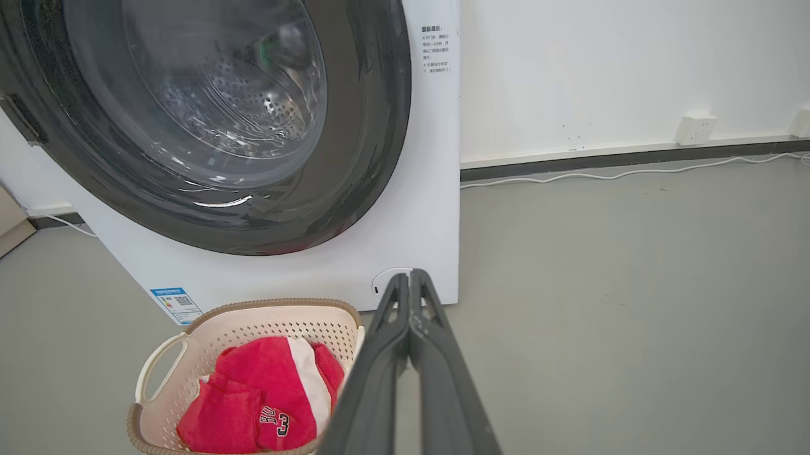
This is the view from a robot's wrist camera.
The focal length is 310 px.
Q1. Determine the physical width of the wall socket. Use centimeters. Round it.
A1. 9 cm

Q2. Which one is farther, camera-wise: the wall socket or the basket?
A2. the wall socket

